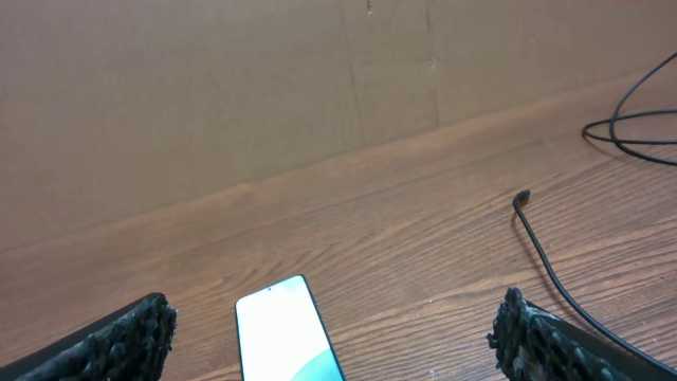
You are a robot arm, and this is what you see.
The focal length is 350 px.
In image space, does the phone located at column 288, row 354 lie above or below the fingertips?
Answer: The phone located at column 288, row 354 appears below the fingertips in the picture.
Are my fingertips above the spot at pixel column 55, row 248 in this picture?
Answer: No.
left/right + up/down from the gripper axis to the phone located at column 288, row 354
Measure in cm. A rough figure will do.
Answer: It's 4cm left and 17cm down.
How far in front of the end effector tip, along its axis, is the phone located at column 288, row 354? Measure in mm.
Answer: I'd say 120mm.
